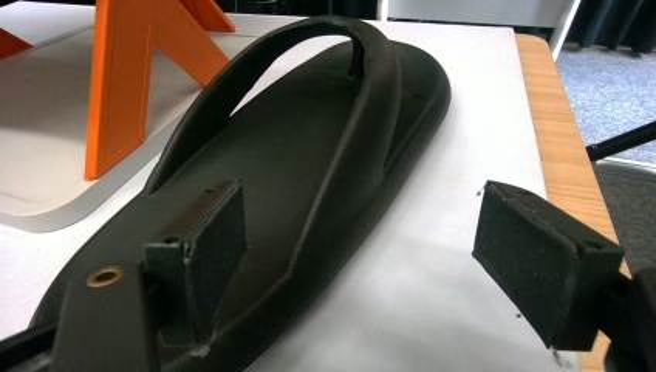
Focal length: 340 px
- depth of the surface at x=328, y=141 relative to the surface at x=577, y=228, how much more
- approximately 11.0 cm
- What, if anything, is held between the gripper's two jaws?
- Nothing is gripped
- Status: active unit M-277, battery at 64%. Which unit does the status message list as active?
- M-277
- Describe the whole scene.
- A black flip-flop lies on a white surface with a wooden edge, seen from between two dark gripper jaws. At the upper left, an orange structure stands on a pale, tray-like base. Carpet and dark fabric are visible in the background at the right.
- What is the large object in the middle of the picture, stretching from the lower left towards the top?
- A black flip-flop
